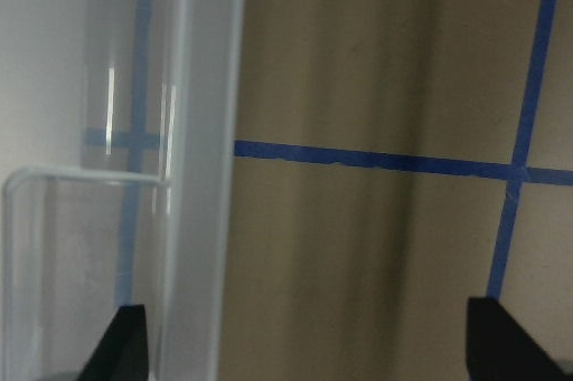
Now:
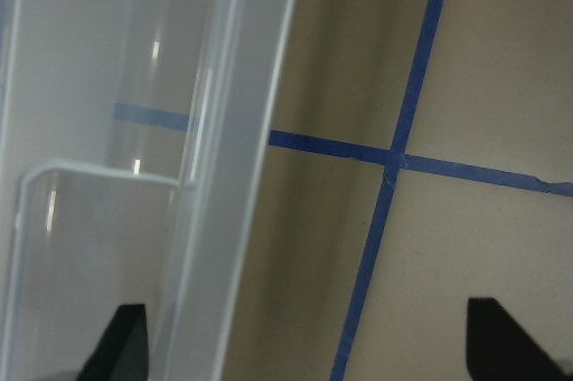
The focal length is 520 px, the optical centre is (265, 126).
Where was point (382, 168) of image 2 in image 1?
[503, 183]
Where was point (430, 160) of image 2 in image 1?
[553, 171]
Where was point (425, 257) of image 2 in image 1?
[555, 271]
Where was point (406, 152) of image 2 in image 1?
[528, 165]
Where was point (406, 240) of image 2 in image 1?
[534, 255]
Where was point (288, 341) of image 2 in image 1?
[420, 364]
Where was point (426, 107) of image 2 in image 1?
[545, 118]
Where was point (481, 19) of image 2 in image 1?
out of view
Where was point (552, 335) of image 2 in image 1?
out of view
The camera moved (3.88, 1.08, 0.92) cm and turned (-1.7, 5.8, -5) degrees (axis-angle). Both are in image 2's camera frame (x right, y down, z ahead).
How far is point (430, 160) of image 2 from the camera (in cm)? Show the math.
In image 1: (553, 171)
Lens distortion: small
Corrected for the turn = (553, 171) rotated by (1.7, -5.8, 5) degrees = (483, 175)
Disparity in x = 483 - 430 = 53 px
Pixels from centre = 483 - 265 = 218 px
Depth = (focal length · move right - pixels from centre · move ahead) / disparity = (520 · 3.88 - 218 · 0.92) / 53 = (2017.6 - 200.56) / 53 = 1817.04 / 53 = 34.3 cm
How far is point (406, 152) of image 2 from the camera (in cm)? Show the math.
In image 1: (528, 165)
Lens distortion: small
Corrected for the turn = (528, 165) rotated by (1.7, -5.8, 5) degrees = (461, 168)
Disparity in x = 461 - 406 = 55 px
Pixels from centre = 461 - 265 = 196 px
Depth = (focal length · move right - pixels from centre · move ahead) / disparity = (520 · 3.88 - 196 · 0.92) / 55 = (2017.6 - 180.32) / 55 = 1837.28 / 55 = 33.4 cm
